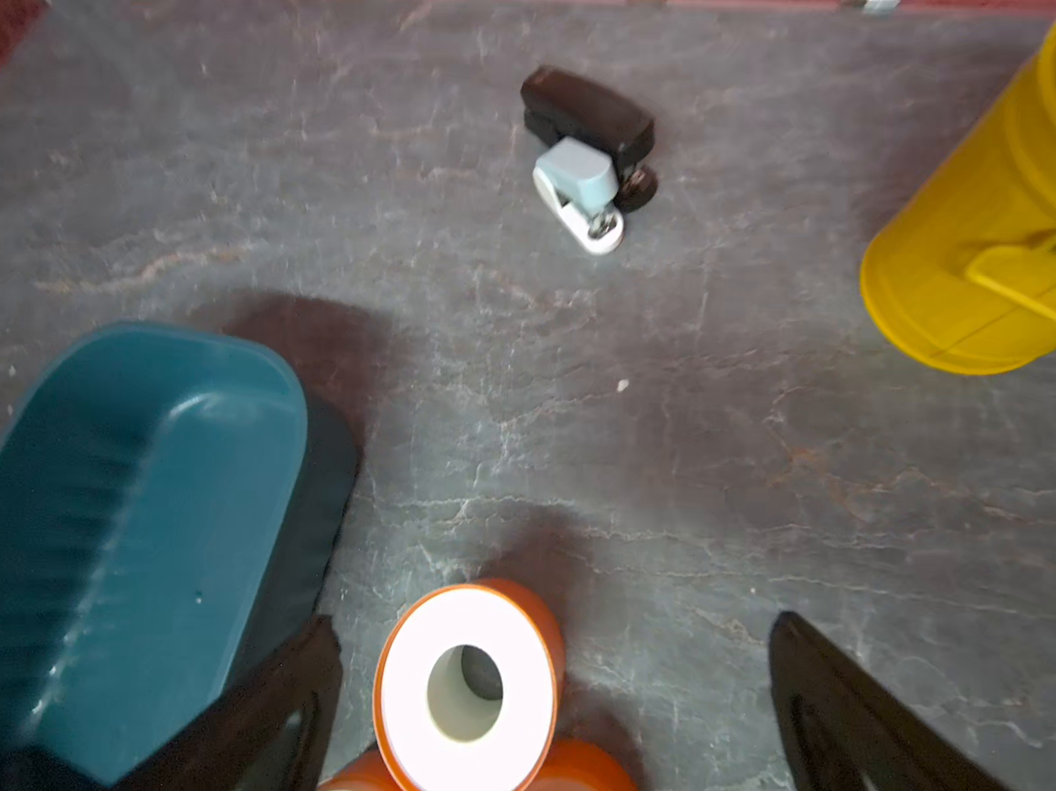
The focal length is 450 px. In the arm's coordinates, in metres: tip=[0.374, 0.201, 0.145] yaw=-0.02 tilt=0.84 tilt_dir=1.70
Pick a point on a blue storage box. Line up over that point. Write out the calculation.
Blue storage box: pixel (128, 569)
Where the gripper would land: (593, 602)
Offset right in the picture ≈ -0.262 m
Offset up in the picture ≈ 0.011 m
Picture right, in the arm's axes = (cos(yaw), sin(yaw)) = (cos(-0.02), sin(-0.02)) = (1.000, -0.020)
Picture up, in the arm's axes = (-sin(yaw), cos(yaw)) = (0.020, 1.000)
Move = offset right × picture right + offset up × picture up = -0.262 × (1.000, -0.020) + 0.011 × (0.020, 1.000) = (-0.262, 0.016) m
Goal = tip + move = (0.374, 0.201) + (-0.262, 0.016) = (0.112, 0.217) m
Distance to move = √((-0.262)² + 0.016²) = 0.262 m
Lined up before the move (within 0.02 m)? 0.262 ≥ 0.02, so no
